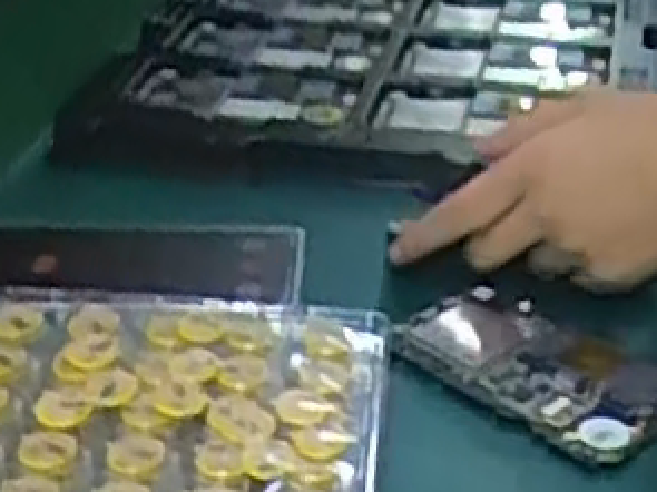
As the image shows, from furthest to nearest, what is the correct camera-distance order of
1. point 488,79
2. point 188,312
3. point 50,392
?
1. point 488,79
2. point 188,312
3. point 50,392

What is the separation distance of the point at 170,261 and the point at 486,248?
5.75 inches

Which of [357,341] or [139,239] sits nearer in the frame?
[357,341]

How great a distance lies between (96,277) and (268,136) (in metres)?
0.135

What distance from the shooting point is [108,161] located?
0.758 meters

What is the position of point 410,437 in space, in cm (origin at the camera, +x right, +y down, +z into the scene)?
(3.2, 7.3, 54.4)

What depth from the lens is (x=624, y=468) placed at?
0.528 meters

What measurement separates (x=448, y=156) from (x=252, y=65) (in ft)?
0.623

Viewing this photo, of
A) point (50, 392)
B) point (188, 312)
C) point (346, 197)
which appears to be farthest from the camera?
point (346, 197)

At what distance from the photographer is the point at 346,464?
1.652 feet

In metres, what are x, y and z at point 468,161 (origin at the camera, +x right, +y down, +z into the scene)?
(0.071, -0.043, 0.720)

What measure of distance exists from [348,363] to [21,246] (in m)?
0.188

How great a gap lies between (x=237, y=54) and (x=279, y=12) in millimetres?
82

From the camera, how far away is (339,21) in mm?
919

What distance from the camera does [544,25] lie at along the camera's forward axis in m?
0.911

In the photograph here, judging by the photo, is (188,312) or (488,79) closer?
(188,312)

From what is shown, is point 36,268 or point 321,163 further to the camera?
point 321,163

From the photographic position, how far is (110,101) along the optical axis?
758mm

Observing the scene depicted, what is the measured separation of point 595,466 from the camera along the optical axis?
0.533 metres

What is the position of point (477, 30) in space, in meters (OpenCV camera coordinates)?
(0.095, -0.138, 0.906)

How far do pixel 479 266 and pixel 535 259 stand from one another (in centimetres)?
3.2

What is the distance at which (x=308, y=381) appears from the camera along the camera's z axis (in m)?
0.539

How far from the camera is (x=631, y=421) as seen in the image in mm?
548
